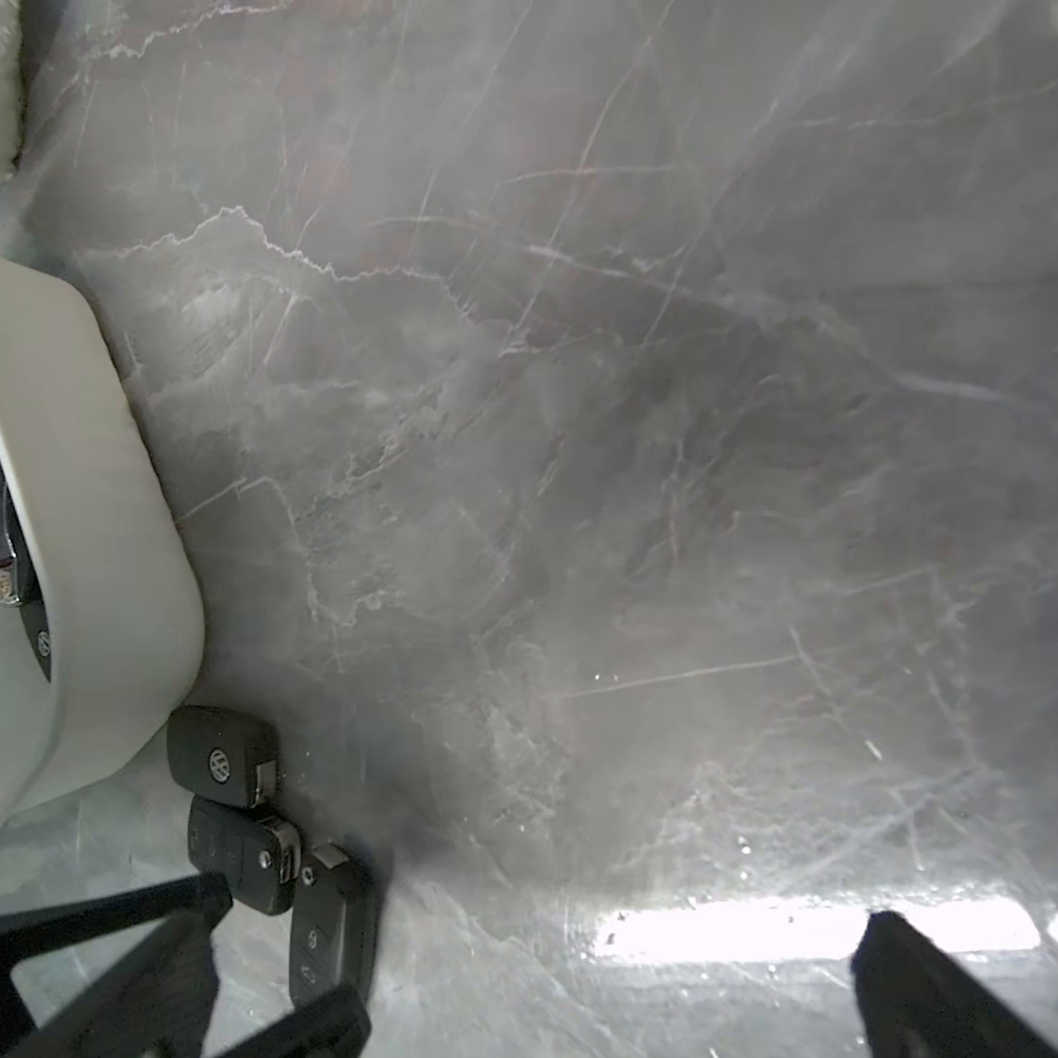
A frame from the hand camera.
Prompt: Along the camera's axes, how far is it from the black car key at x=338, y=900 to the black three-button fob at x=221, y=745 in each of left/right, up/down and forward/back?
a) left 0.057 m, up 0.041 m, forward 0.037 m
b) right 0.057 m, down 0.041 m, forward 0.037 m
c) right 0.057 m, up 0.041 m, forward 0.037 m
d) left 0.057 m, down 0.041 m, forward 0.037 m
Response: a

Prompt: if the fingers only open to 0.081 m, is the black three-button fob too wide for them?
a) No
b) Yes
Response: a

